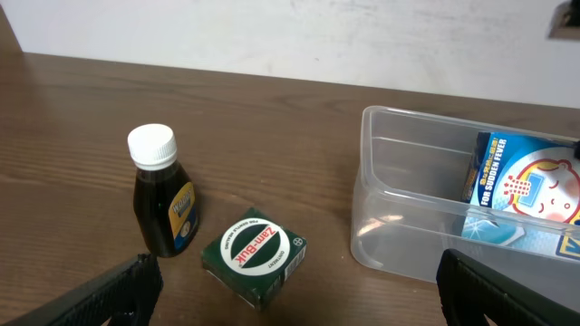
1. To bring the bottle at (x=164, y=195) to the middle of the view, should the viewport pan right or left?
left
2. Would telling the robot to swing its gripper leftward in the camera frame send it away from it or toward it, with respect to the white cap at (x=149, y=139)?
toward it
